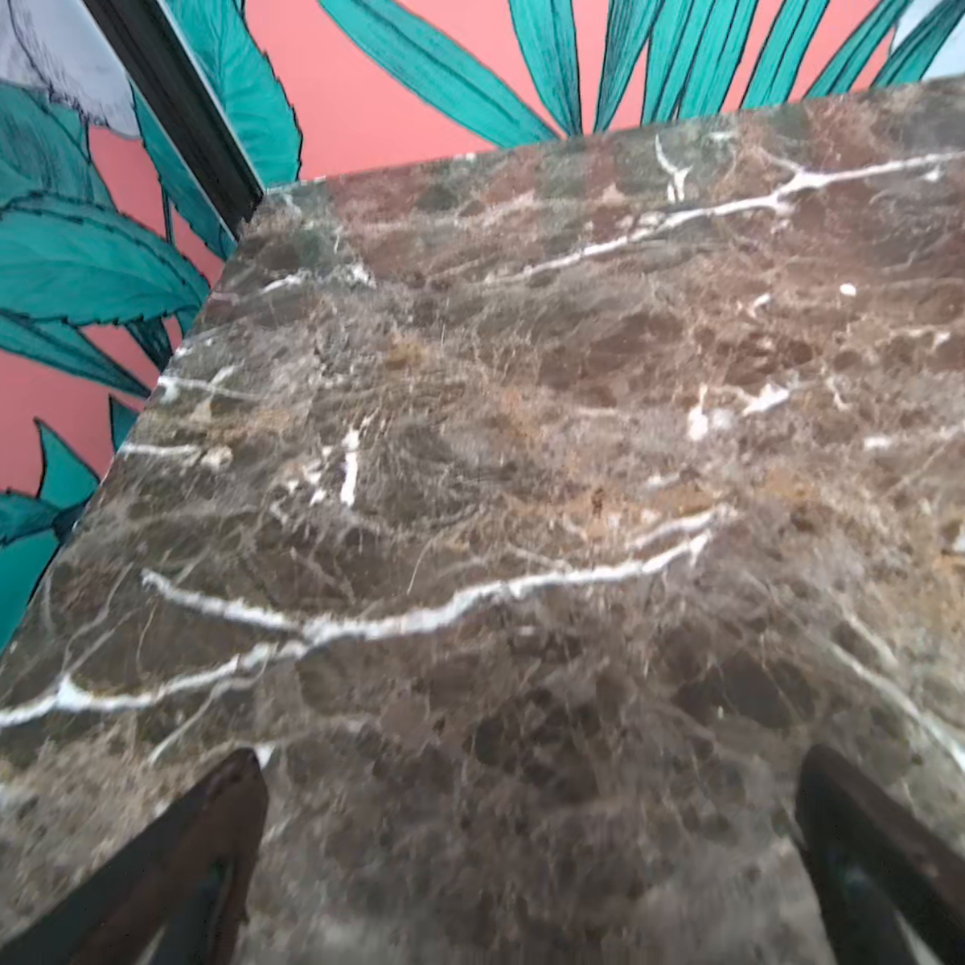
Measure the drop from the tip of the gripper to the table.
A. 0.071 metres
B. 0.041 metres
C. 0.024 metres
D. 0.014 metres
A. 0.071 metres
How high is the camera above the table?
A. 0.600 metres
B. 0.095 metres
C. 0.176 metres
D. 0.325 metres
C. 0.176 metres
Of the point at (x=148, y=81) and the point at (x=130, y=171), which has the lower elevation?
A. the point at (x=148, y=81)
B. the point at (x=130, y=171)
B. the point at (x=130, y=171)
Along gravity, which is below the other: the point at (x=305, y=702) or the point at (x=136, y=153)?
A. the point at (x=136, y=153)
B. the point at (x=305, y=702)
B. the point at (x=305, y=702)
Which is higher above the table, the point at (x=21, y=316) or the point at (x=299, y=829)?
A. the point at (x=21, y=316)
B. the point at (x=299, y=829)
A. the point at (x=21, y=316)
